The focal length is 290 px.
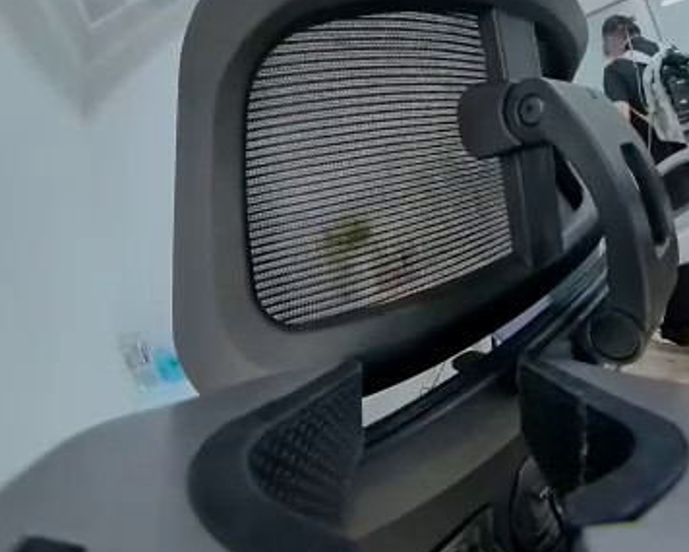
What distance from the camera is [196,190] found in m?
0.101

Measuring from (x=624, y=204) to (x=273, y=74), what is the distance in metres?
0.142

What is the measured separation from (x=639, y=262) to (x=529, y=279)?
0.045 meters

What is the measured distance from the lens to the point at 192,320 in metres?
0.117

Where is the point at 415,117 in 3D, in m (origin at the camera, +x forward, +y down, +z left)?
(0.097, -0.060, -0.025)

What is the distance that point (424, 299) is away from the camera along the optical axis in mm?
109

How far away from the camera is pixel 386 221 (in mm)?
107

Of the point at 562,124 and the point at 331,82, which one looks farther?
the point at 331,82

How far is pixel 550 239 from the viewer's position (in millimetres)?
99

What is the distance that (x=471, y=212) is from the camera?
0.343 ft

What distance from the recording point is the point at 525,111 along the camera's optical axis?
7.9 centimetres

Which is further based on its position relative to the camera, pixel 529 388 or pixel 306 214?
pixel 306 214

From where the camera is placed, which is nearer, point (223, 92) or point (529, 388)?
point (529, 388)

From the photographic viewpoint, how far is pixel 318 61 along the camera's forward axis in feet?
0.309

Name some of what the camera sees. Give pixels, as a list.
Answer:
- mesh backrest (372,167)

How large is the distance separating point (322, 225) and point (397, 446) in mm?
79

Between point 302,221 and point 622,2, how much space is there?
10.041 feet

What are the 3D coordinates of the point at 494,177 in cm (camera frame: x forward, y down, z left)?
(10.1, -3.9, -5.9)
